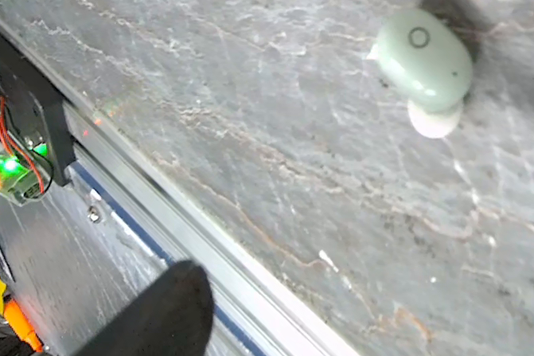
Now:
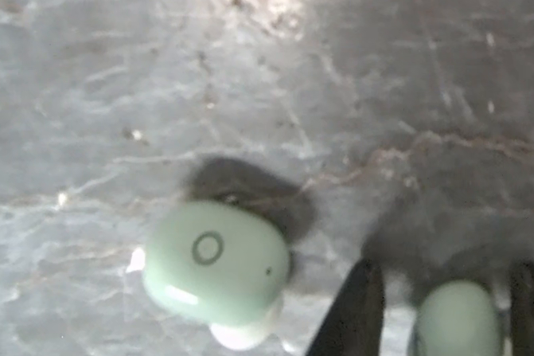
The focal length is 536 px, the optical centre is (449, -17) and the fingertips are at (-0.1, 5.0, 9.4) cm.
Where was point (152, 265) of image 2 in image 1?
[382, 45]
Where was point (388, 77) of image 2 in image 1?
out of view
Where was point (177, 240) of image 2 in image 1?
[401, 25]
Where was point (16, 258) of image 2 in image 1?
[309, 24]
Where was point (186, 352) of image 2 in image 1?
[390, 140]
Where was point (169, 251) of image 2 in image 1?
[394, 31]
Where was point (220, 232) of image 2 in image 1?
[429, 31]
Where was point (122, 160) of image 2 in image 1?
out of view
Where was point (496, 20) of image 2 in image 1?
out of view
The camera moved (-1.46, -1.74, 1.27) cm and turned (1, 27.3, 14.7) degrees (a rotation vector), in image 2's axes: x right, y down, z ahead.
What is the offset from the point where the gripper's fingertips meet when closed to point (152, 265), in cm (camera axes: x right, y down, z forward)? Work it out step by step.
Same point in image 1: (382, 45)
Lens distortion: small, but non-square pixels can throw off triangulation
Depth: about 7.9 cm
Right of the camera: about -4.4 cm
Down from the camera: about 3.9 cm
Offset = (right, down, depth) - fingertips = (-4.4, 3.9, 7.9) - (-0.1, 5.0, 9.4) = (-4.3, -1.1, -1.5) cm
Between the fingers? maybe
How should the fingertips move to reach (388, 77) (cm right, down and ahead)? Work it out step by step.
Same point in image 1: out of view, so can't triangulate
Depth: about 7.9 cm
Right of the camera = (x - centre x) * depth / focal length = (388 - 449) * 7.9 / 536 = -0.9 cm
Down from the camera = (y - centre y) * depth / focal length = (77 - (-17)) * 7.9 / 536 = 1.4 cm
Offset = (right, down, depth) - fingertips = (-0.9, 1.4, 7.9) - (-0.1, 5.0, 9.4) = (-0.8, -3.6, -1.5) cm
Between the fingers? no
